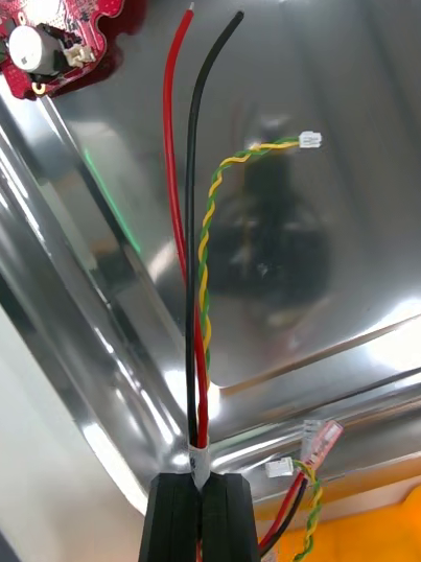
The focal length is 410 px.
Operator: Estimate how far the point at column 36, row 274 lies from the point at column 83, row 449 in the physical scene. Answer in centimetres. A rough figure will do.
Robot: roughly 11cm
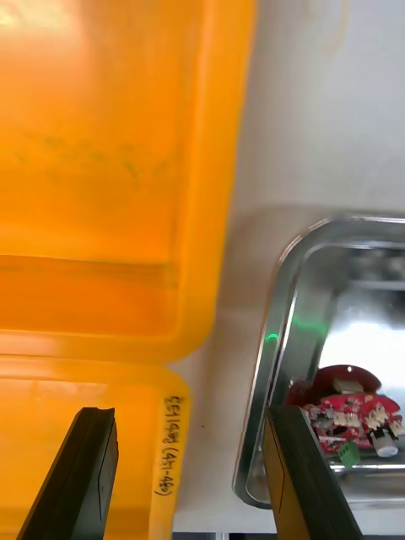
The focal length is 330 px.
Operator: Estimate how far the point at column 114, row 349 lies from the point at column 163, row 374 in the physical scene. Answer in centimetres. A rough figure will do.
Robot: roughly 3cm
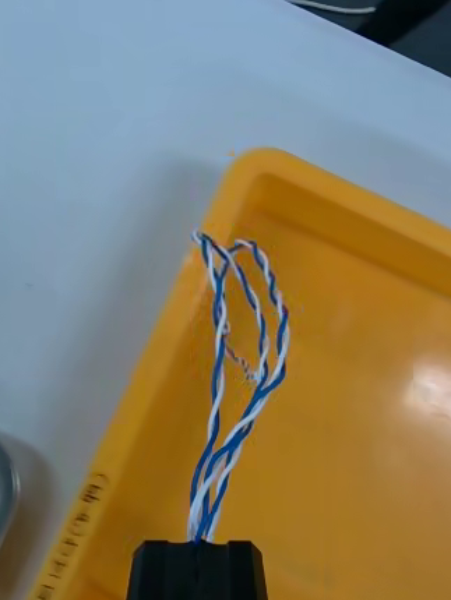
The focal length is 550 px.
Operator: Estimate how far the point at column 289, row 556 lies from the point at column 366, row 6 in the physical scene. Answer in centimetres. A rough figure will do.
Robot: roughly 115cm
